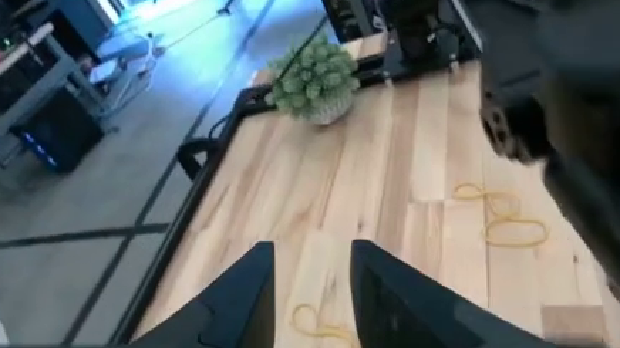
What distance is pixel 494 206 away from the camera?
1.728 ft

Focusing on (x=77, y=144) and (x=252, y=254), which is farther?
(x=77, y=144)

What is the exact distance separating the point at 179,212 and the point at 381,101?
38.1 cm

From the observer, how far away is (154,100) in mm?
3744

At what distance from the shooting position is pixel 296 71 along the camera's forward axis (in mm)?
705

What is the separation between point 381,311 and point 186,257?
0.64m

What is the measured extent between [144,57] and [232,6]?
1060 mm

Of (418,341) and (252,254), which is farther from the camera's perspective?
(252,254)

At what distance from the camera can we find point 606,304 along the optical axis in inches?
15.95

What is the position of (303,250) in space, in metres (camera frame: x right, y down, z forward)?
(-0.009, 0.099, 0.593)

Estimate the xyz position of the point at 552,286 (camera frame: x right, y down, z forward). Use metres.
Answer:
(0.221, 0.103, 0.434)

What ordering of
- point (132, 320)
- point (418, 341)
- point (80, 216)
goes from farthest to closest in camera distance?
point (80, 216) → point (132, 320) → point (418, 341)

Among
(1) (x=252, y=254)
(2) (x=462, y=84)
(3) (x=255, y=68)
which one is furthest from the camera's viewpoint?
(3) (x=255, y=68)

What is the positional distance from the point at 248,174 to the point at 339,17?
6.818 ft

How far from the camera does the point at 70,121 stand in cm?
340.7

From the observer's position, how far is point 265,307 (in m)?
0.08

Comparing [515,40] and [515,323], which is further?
[515,323]

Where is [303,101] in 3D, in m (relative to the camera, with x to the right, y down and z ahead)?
(-0.011, -0.112, 0.717)

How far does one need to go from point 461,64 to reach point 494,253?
14.88 inches

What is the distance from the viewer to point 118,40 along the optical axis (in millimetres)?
5191

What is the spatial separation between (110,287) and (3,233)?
1548mm

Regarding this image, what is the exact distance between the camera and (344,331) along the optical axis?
48.3 cm

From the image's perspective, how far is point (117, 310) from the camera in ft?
6.56
